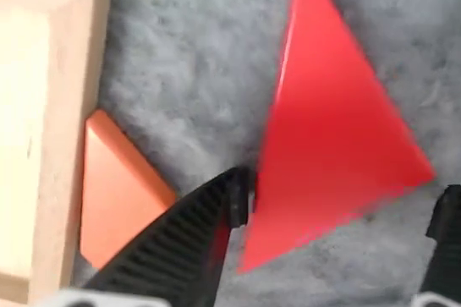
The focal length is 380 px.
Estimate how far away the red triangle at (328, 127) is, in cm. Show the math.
Real size ~ 4.3 cm
Endpoints: (269, 116), (416, 145)
Apparent size = sqrt((416 - 269)**2 + (145 - 116)**2) = 150 px
Depth = focal length * real size / apparent size = 380 * 4.3 / 150 = 10.9 cm
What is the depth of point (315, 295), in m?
0.143
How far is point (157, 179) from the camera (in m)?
0.118
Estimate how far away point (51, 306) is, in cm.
7.0
